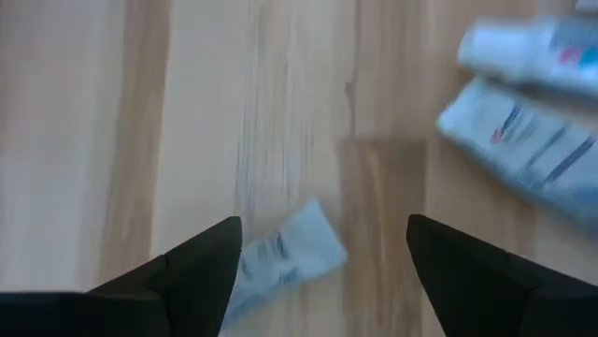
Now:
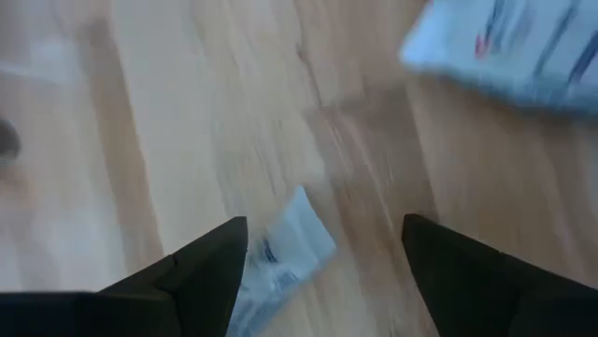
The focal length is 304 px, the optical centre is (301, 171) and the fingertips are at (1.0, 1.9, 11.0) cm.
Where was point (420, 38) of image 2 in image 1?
[455, 113]
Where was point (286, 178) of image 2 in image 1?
[303, 188]
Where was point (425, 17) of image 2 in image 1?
[461, 98]
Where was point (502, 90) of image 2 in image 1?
[501, 170]
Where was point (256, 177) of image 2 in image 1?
[275, 180]
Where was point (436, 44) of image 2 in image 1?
[465, 122]
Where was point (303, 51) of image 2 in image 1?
[351, 87]
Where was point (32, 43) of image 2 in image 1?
out of view
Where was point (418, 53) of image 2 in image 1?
[450, 123]
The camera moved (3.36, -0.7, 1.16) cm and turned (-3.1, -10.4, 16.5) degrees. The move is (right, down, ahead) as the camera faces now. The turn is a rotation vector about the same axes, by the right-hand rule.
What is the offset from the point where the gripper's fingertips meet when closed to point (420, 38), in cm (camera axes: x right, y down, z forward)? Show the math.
Same point in image 1: (455, 113)
Lens distortion: small
Without the rotation = (455, 113) rotated by (3.1, 10.4, -16.5) degrees = (505, 33)
Shift in x = 505 − 420 = 85 px
Pixels from centre = 505 − 301 = 204 px
Depth = (focal length × move right − pixels from centre × move ahead) / shift = (304 × 3.36 − 204 × 1.16) / 85 = (1021.44 − 236.64) / 85 = 784.8 / 85 = 9.2 cm
Right of the camera = (x − centre x) × depth / focal length = (420 − 301) × 9.2 / 304 = 3.6 cm
Down from the camera = (y − centre y) × depth / focal length = (38 − 171) × 9.2 / 304 = -4.0 cm
From the fingertips = (right, down, depth) − fingertips = (3.6, -4.0, 9.2) − (1.0, 1.9, 11.0) = (2.6, -5.9, -1.8) cm
Between the fingers? no
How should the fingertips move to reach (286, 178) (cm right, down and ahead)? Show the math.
Same point in image 1: (303, 188)
Lens distortion: small
Without the rotation = (303, 188) rotated by (3.1, 10.4, -16.5) degrees = (361, 163)
Shift in x = 361 − 286 = 75 px
Pixels from centre = 361 − 301 = 60 px
Depth = (focal length × move right − pixels from centre × move ahead) / shift = (304 × 3.36 − 60 × 1.16) / 75 = (1021.44 − 69.6) / 75 = 951.84 / 75 = 12.7 cm
Right of the camera = (x − centre x) × depth / focal length = (286 − 301) × 12.7 / 304 = -0.6 cm
Down from the camera = (y − centre y) × depth / focal length = (178 − 171) × 12.7 / 304 = 0.3 cm
From the fingertips = (right, down, depth) − fingertips = (-0.6, 0.3, 12.7) − (1.0, 1.9, 11.0) = (-1.6, -1.6, 1.7) cm
Between the fingers? no
